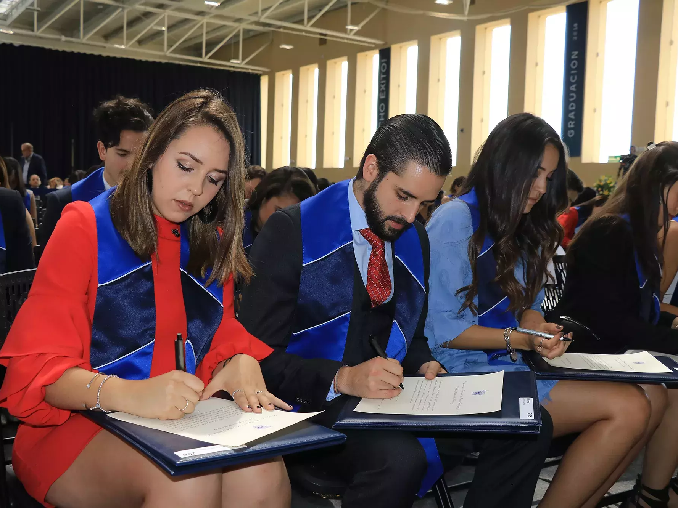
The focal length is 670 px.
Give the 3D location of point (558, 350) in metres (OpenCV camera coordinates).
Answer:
(0.58, 0.25, 1.77)

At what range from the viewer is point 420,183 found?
1704mm

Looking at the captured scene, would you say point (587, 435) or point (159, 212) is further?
point (587, 435)

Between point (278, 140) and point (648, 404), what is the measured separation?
16.1 m

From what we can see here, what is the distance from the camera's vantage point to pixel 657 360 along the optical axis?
1.85 m

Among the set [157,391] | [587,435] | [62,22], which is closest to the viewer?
[157,391]

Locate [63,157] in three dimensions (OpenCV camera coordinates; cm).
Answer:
(-635, -222, 1551)

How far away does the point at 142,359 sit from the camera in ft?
4.53

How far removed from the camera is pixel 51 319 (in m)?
1.22

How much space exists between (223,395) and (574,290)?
1.31 meters

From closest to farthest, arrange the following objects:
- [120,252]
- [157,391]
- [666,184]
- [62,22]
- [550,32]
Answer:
[157,391], [120,252], [666,184], [550,32], [62,22]

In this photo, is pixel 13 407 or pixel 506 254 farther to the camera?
pixel 506 254

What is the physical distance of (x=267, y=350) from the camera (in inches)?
60.5

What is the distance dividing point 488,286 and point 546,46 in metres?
9.93

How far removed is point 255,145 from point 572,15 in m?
9.68

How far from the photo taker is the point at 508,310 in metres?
2.02

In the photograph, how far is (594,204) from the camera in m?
4.46

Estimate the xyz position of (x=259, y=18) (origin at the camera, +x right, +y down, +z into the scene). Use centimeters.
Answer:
(-146, -433, 1232)

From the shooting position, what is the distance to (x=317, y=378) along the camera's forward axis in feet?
5.08

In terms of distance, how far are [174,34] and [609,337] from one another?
15943 millimetres

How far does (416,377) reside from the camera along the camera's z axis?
160 centimetres

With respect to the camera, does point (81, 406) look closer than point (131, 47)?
Yes

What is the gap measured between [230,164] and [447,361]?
2.84 ft
